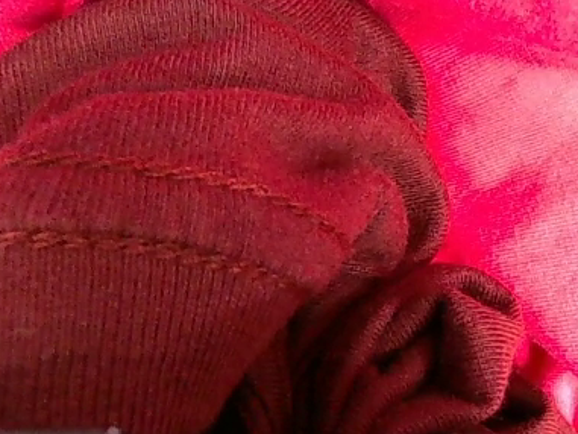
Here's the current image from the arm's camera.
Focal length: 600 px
Depth to the spot at pixel column 414, row 5, please. [cm]

Roughly 12.0 cm

How far away does the spot at pixel column 452, row 278 sit from the point where this was shot? [cm]

Roughly 8.9 cm

Along the viewing direction, how far away is the spot at pixel column 455, row 279? [cm]

Roughly 8.9 cm

ok so the spot at pixel column 499, row 187 and the spot at pixel column 468, row 305, which one is further away from the camera in this shot

The spot at pixel column 499, row 187

camera to the spot at pixel column 410, row 304 distance pls
[cm]

Roughly 8.6 cm

Estimate how far the spot at pixel column 499, row 187 lies from the spot at pixel column 414, row 5 in the physical scene. [cm]

Roughly 4.5 cm

